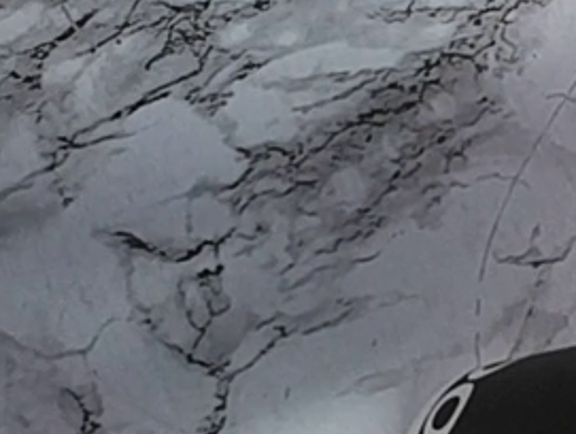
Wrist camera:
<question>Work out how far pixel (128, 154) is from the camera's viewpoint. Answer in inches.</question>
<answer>7.3 in</answer>
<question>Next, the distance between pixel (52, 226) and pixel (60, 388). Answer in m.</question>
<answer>0.039 m</answer>
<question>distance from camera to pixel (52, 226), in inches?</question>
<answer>6.9 in</answer>
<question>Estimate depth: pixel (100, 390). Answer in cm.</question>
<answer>17.3 cm</answer>
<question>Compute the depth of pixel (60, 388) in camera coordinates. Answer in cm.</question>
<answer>17.0 cm</answer>
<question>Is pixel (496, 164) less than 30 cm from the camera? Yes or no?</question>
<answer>yes</answer>
